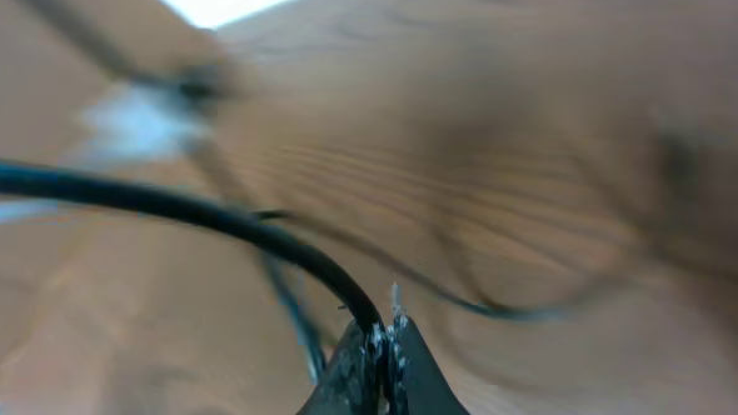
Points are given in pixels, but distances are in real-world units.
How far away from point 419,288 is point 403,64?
0.232 metres

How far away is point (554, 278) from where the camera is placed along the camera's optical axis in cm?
23.1

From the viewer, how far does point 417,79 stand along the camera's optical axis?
1.247ft

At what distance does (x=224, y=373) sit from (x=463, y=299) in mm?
239

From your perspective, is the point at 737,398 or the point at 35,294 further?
the point at 35,294

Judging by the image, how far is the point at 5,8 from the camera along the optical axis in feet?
2.204

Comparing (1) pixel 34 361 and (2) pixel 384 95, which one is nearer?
(2) pixel 384 95

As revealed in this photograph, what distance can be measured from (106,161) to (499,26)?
2.557ft

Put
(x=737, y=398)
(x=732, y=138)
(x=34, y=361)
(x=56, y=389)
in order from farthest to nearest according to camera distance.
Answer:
(x=34, y=361)
(x=56, y=389)
(x=732, y=138)
(x=737, y=398)

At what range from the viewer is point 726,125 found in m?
0.211

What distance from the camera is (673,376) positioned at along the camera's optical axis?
0.181 m

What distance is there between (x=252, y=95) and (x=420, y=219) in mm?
390

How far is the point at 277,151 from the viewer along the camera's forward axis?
477 mm

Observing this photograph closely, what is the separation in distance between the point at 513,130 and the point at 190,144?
1.736 feet

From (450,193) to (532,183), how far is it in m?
0.059

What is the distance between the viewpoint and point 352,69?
1.492 feet

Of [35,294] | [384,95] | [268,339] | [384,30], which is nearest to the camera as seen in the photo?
[268,339]

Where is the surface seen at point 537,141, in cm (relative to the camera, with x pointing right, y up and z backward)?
(11.5, 4.5, -27.5)

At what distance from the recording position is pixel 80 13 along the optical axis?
2.427 feet

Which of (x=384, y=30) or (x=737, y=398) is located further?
(x=384, y=30)

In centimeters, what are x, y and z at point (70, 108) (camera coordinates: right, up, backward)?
(-55.1, 18.4, -75.0)

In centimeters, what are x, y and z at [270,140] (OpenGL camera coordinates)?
(-11.9, 8.2, -49.7)

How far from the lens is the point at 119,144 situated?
2.639 feet
